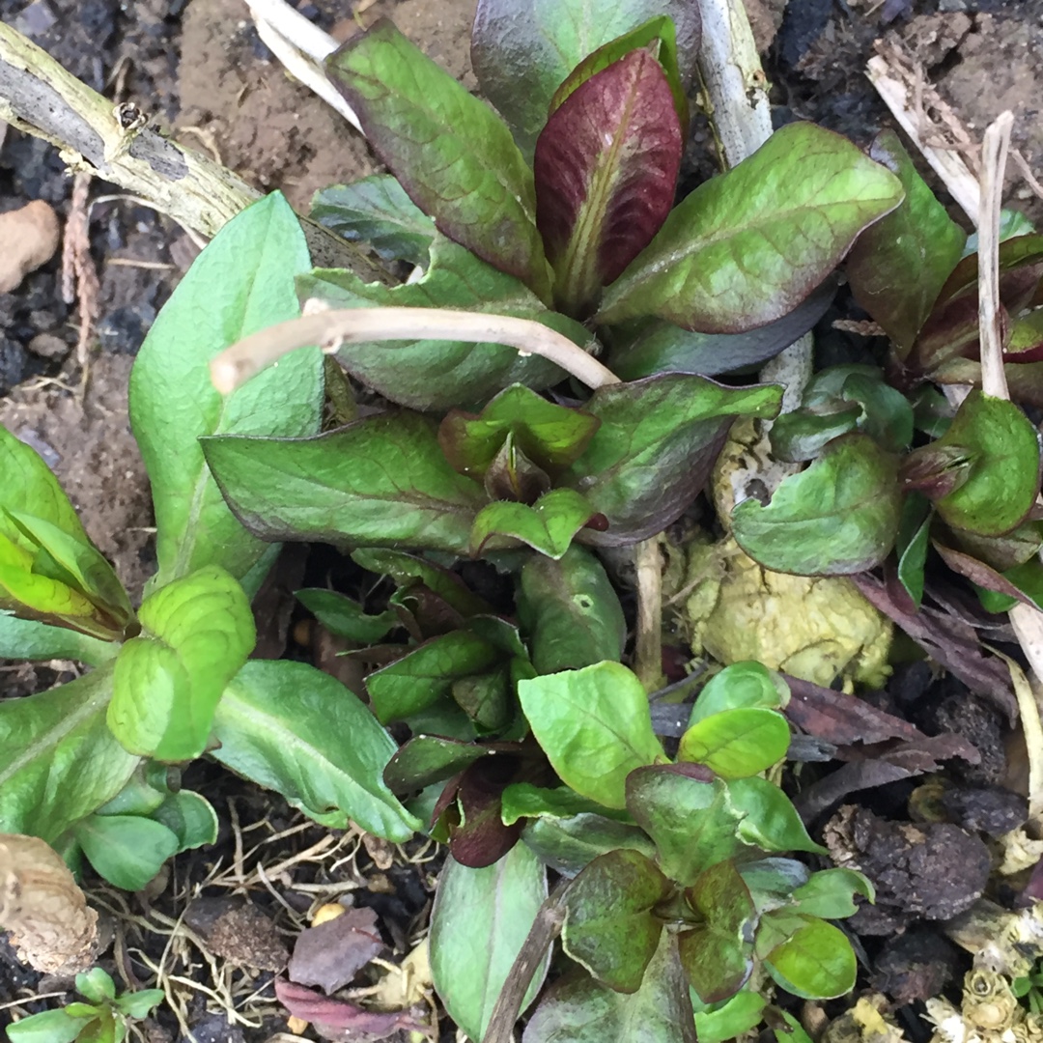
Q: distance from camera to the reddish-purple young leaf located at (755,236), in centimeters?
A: 22.7 cm
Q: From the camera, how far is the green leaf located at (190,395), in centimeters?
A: 25.3 cm
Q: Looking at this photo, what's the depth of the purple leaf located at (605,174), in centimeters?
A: 22.9 cm
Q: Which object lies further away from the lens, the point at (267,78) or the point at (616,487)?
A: the point at (267,78)
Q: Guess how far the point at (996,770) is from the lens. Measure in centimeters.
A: 26.1 cm
